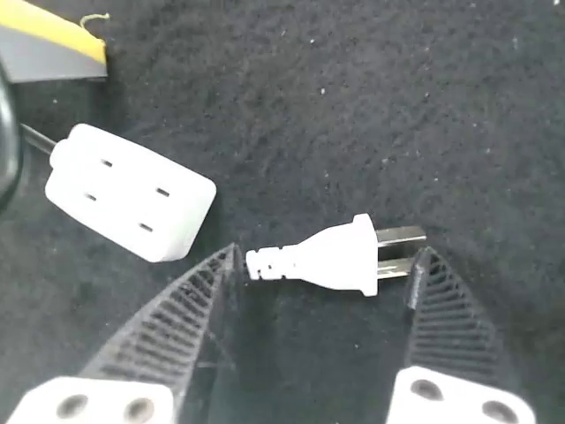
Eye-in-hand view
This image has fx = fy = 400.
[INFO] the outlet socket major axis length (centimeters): 5.3
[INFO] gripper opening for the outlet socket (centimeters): 3.0
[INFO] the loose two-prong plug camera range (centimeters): 11.8
